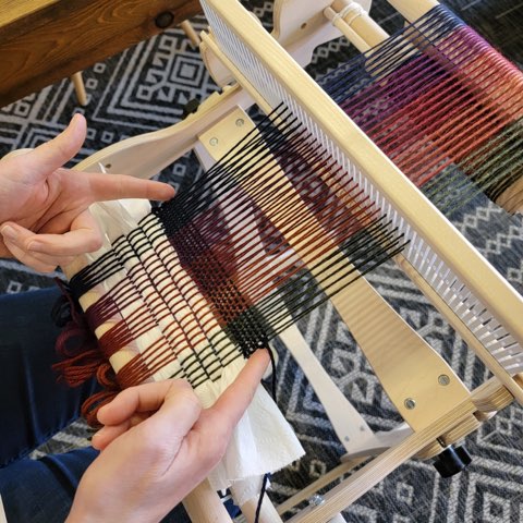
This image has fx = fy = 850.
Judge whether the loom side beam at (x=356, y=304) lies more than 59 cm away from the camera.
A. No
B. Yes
B
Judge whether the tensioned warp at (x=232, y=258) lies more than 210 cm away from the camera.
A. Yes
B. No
B
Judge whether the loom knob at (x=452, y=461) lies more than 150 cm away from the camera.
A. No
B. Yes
A
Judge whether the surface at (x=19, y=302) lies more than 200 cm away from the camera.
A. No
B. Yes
A
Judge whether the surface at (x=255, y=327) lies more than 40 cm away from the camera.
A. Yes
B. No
A
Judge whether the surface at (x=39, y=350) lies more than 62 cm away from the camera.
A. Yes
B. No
A
